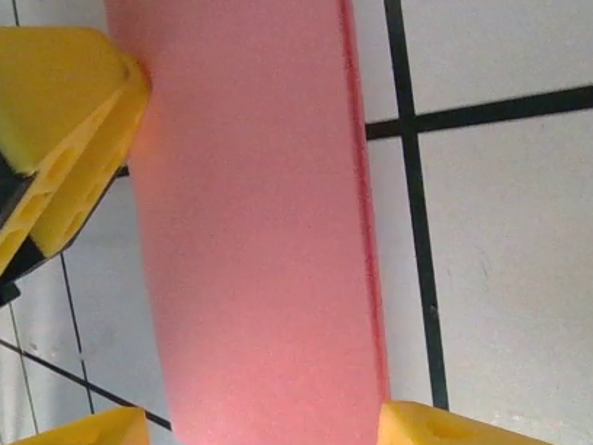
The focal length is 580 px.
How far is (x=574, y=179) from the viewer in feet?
0.327

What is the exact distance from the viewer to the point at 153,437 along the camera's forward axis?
233 mm

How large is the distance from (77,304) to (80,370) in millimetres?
38

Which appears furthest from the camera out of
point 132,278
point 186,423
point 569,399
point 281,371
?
point 132,278

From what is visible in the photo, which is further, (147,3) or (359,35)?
(147,3)

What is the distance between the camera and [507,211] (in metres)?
0.109

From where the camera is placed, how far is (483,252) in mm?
114

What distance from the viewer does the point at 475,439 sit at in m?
0.077

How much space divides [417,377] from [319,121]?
0.205ft

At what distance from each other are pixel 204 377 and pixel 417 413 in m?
0.112

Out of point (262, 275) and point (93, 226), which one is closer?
point (262, 275)

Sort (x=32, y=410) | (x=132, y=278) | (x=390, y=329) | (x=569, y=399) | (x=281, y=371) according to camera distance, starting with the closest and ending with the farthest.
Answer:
(x=569, y=399)
(x=390, y=329)
(x=281, y=371)
(x=132, y=278)
(x=32, y=410)

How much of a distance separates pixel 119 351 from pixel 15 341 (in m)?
0.152

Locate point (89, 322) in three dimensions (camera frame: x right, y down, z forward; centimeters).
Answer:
(-9.6, 4.6, 25.8)

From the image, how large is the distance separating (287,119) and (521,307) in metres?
0.068

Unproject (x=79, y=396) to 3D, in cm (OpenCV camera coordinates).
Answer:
(-11.2, 8.9, 28.6)

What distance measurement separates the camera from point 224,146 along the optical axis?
0.160m

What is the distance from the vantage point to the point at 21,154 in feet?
0.365

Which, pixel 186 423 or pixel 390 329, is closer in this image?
pixel 390 329

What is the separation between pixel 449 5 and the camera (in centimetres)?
10.9

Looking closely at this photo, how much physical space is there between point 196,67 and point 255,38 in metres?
0.025

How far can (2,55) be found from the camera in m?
0.114

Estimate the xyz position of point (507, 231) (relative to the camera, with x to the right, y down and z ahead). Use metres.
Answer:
(0.039, 0.002, 0.110)
